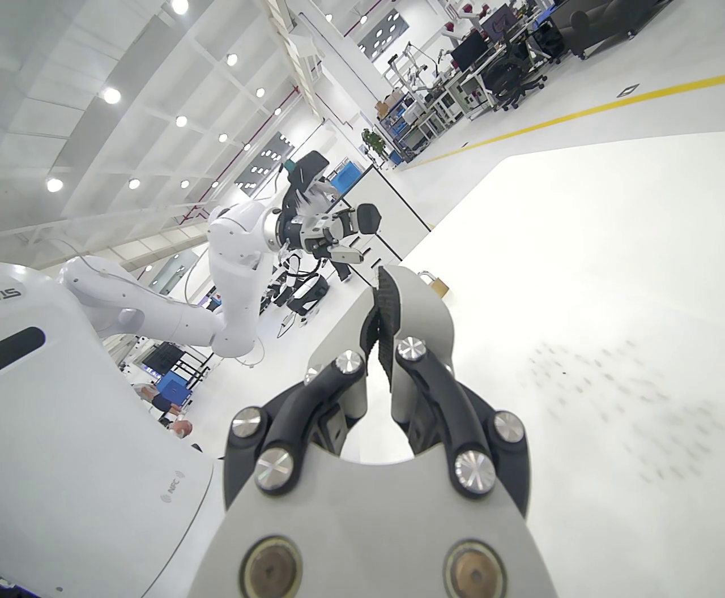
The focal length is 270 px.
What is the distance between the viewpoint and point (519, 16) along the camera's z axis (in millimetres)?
3555

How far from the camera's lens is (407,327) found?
97 mm

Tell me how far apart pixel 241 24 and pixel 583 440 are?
17.432 feet

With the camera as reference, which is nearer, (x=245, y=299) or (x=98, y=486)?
(x=98, y=486)

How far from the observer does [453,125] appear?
17.938ft

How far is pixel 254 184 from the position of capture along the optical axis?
5.944 m

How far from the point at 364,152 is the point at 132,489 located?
6.518 meters

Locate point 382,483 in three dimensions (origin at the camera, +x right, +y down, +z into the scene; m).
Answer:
(0.004, 0.042, 0.055)

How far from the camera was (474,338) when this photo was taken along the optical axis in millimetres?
344

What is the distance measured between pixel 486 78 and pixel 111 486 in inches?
203.75

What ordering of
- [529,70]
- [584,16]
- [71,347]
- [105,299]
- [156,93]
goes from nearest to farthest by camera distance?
1. [71,347]
2. [105,299]
3. [584,16]
4. [156,93]
5. [529,70]

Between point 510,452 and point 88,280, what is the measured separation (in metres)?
0.618

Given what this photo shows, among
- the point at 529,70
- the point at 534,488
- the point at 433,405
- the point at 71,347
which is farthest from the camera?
the point at 529,70

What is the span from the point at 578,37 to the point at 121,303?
4.434m

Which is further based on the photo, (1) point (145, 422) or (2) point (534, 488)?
(1) point (145, 422)

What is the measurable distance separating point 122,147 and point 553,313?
5030 millimetres

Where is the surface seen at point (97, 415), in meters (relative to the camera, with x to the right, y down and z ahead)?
(-0.307, 0.152, 0.287)

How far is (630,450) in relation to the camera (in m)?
0.161

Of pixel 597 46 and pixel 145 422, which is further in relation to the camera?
pixel 597 46

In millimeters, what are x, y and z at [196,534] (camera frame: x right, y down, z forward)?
(-190, 286, 283)

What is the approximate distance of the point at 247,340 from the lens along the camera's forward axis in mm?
598

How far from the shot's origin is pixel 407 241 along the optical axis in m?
2.436

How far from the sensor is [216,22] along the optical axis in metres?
3.167
